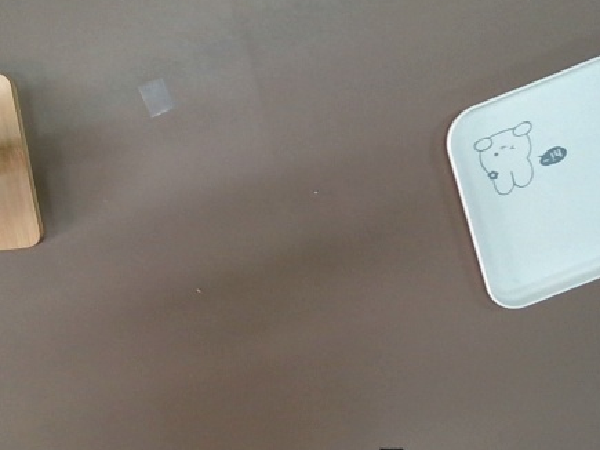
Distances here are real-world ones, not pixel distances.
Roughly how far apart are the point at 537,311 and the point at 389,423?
201 mm

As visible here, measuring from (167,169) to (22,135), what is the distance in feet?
0.442

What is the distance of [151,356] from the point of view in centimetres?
54.0

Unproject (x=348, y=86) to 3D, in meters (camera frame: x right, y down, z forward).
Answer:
(0.044, -0.129, 0.516)

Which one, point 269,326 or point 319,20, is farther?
point 269,326

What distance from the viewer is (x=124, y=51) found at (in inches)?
18.94

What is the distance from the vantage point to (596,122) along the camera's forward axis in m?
0.556

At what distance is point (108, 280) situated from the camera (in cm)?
51.9

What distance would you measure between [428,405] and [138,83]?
17.84 inches

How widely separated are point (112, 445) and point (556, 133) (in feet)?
1.845

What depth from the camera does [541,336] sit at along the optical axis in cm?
59.7

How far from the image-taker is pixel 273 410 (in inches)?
22.51

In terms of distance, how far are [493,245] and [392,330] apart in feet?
0.444

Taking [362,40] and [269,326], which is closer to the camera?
[362,40]

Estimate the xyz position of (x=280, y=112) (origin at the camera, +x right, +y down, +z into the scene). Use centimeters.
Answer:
(-1.9, -10.5, 51.2)

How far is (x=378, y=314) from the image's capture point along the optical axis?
566 millimetres

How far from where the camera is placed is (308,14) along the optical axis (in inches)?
19.62

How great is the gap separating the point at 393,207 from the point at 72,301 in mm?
336

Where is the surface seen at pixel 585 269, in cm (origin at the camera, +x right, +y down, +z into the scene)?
(30.1, 4.8, 58.6)

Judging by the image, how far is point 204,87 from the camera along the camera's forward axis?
19.58 inches

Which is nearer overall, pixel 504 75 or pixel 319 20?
pixel 319 20
